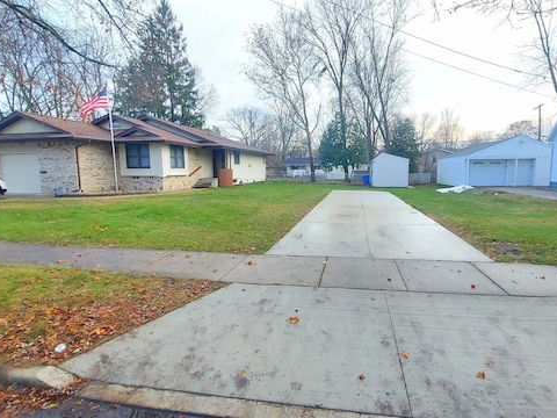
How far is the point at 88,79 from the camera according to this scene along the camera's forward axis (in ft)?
25.4

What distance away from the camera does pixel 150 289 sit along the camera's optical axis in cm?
435

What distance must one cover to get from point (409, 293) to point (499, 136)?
6727 cm

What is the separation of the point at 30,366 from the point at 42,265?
326 cm

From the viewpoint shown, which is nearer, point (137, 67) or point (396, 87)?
point (137, 67)

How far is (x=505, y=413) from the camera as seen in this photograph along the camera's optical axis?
1.99 m

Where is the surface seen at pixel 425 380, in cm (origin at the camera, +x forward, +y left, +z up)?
(238, -115, -133)

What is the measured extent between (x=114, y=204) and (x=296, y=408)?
39.8ft

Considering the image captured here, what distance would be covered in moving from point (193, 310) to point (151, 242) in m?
3.55

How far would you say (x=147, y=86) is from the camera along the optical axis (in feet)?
25.1

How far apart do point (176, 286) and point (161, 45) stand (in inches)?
238

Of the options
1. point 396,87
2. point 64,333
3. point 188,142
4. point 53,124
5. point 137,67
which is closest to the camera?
point 64,333

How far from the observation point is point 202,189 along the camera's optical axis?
20.5 m

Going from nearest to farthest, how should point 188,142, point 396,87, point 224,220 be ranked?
point 224,220
point 188,142
point 396,87

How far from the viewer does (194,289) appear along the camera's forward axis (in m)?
4.34

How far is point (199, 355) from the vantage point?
2.86 metres

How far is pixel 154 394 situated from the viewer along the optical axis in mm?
2437

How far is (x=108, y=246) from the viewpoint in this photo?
6.58 meters

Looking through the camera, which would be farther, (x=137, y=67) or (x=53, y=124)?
(x=53, y=124)

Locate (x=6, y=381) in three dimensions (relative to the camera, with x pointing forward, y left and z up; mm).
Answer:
(2721, 2156, -1375)

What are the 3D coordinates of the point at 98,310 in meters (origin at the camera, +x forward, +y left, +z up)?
(3.77, 2.02, -1.15)

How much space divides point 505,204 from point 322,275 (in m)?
11.9

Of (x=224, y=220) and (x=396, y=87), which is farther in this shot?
(x=396, y=87)
